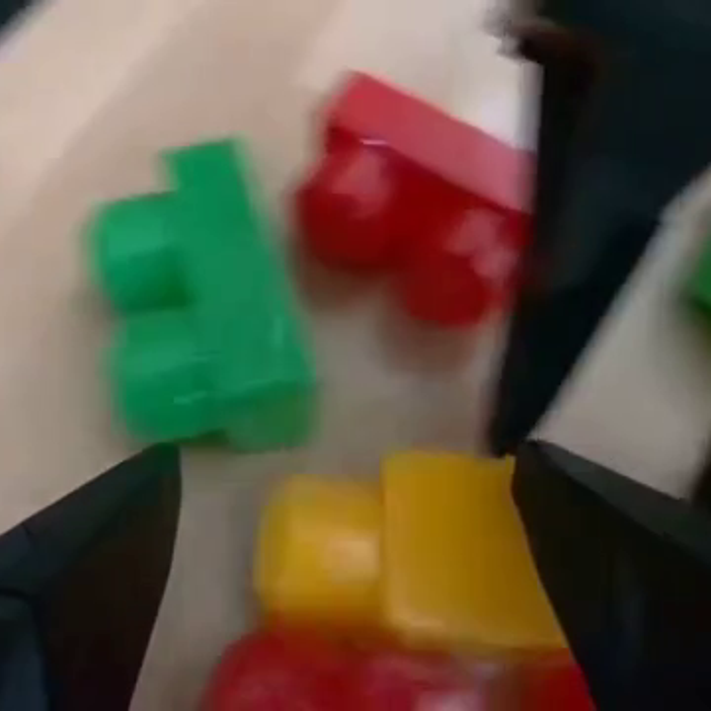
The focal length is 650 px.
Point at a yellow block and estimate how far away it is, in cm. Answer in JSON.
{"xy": [388, 544], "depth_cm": 10.4}
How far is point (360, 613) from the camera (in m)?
0.10
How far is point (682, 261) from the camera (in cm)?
18.4
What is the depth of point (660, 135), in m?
0.08
